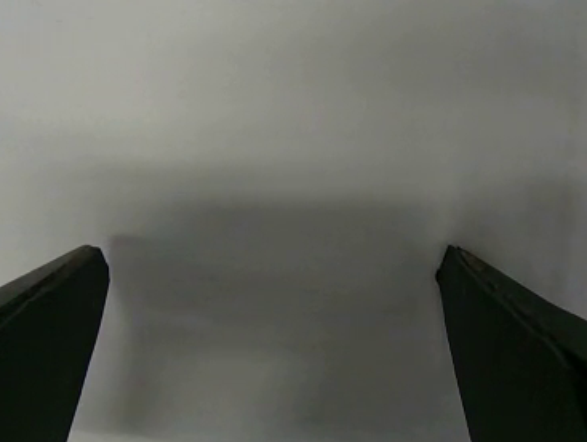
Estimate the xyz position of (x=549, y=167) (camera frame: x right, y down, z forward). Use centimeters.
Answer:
(5.8, -1.2, 13.9)

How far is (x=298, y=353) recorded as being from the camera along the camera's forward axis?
6.48 inches

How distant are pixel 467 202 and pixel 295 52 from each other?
0.052m

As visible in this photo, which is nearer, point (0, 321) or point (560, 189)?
point (0, 321)

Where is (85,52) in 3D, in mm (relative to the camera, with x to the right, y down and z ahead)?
(-48, -39, 142)

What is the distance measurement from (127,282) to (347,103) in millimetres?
73

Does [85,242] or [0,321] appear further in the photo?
[85,242]

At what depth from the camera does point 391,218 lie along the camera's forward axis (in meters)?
0.148

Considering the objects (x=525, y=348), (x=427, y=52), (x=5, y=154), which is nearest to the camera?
(x=525, y=348)

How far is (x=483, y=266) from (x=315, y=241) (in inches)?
1.60

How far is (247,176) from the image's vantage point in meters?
0.149

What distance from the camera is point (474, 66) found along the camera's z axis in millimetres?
134

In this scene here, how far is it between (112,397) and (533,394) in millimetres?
122

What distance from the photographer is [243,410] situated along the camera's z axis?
17.3 centimetres

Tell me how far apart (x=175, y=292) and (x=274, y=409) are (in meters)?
0.042

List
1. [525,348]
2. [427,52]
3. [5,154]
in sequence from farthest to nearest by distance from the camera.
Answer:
[5,154] → [427,52] → [525,348]

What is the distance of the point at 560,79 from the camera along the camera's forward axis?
0.434ft

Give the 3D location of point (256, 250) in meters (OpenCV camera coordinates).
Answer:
(-0.009, 0.007, 0.155)

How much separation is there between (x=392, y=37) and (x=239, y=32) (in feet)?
0.110

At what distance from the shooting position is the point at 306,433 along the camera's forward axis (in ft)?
0.570

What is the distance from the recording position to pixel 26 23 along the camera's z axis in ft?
0.464

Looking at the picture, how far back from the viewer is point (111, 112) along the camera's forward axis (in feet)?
0.482

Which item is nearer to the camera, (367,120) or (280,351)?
(367,120)
